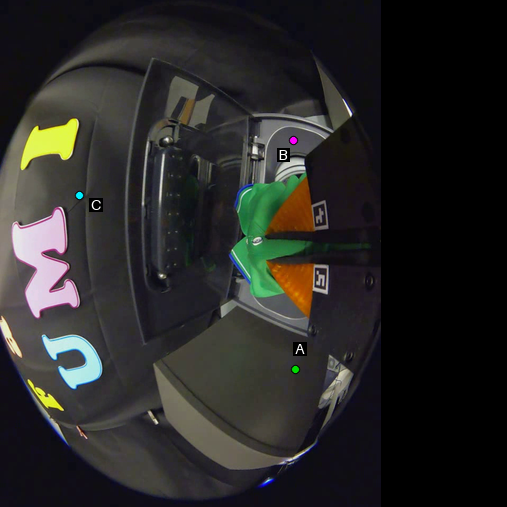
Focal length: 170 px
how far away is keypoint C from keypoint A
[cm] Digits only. 76.3
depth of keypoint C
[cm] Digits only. 42.7
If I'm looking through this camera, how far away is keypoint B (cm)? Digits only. 20.2
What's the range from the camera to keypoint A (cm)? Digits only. 18.6
